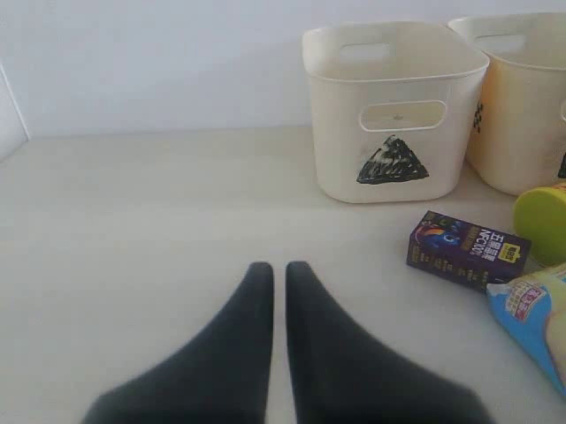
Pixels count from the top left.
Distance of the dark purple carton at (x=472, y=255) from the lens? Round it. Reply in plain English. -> From the lens, the dark purple carton at (x=472, y=255) is about 36 centimetres away.
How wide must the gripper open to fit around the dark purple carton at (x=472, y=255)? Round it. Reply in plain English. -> The width of the dark purple carton at (x=472, y=255) is 5 centimetres.
